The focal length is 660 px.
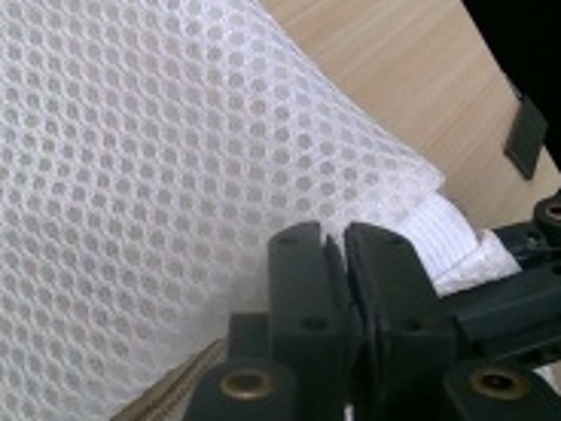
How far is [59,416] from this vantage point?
131 mm

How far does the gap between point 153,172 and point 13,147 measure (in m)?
0.036

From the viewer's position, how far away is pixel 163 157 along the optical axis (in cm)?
13.8

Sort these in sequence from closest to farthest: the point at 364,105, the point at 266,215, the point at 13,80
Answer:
the point at 266,215 → the point at 13,80 → the point at 364,105

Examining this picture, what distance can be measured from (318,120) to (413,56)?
0.587 feet

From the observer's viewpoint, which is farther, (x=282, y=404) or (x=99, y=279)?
(x=99, y=279)

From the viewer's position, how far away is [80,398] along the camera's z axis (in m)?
0.132

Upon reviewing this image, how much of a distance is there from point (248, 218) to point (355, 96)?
0.146m

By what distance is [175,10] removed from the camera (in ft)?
0.416

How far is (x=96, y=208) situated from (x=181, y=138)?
3.0 centimetres

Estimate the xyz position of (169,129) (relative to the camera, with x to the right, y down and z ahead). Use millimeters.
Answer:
(-22, -16, 133)

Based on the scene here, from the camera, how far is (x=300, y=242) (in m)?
0.099

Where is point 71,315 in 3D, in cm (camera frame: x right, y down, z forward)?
(-4.5, 2.3, 14.0)

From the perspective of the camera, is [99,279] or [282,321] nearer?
[282,321]

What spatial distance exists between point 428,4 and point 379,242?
0.233m

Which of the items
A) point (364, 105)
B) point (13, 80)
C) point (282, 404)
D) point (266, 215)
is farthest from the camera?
point (364, 105)

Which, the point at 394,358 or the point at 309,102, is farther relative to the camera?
the point at 309,102

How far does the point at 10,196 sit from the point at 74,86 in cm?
2.9

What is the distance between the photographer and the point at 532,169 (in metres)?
0.318

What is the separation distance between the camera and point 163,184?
135 millimetres

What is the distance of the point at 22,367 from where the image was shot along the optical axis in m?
0.138

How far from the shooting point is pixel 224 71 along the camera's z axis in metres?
0.122

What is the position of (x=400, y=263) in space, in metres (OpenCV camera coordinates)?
(0.016, 0.007, 0.090)
